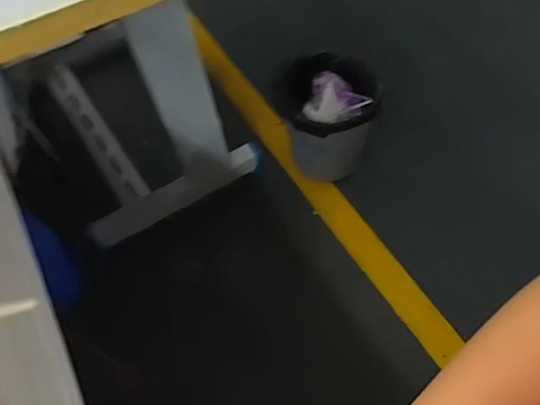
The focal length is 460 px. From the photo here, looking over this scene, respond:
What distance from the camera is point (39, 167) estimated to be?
47.28 inches

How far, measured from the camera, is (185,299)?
138.6 cm

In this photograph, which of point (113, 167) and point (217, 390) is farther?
point (113, 167)

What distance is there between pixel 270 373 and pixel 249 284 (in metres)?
0.27

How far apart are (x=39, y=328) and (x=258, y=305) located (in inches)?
37.28

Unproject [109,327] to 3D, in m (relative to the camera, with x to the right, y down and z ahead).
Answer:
(-0.436, 0.349, 1.318)

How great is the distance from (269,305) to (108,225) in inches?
20.41

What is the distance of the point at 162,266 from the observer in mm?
1388

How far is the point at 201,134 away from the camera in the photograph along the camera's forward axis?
119.7 centimetres

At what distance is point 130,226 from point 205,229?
0.21 metres

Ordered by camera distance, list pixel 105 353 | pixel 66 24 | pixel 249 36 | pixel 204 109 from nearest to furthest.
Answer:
pixel 66 24
pixel 204 109
pixel 105 353
pixel 249 36

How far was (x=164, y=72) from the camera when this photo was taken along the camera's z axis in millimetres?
1034

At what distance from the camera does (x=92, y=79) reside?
177.4 cm

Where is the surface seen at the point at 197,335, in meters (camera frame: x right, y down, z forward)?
(-0.208, 0.395, 1.370)

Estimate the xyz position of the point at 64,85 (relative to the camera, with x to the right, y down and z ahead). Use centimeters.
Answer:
(-71.0, -40.3, 176.1)

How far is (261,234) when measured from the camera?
1.43 m

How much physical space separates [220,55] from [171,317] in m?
0.83

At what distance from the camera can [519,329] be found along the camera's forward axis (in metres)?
0.26

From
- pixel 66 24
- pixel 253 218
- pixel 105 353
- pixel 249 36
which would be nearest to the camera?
pixel 66 24

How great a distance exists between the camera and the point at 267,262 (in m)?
1.42

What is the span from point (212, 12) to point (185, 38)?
98.4cm

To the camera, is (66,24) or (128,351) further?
(128,351)

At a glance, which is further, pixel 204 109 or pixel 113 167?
pixel 113 167
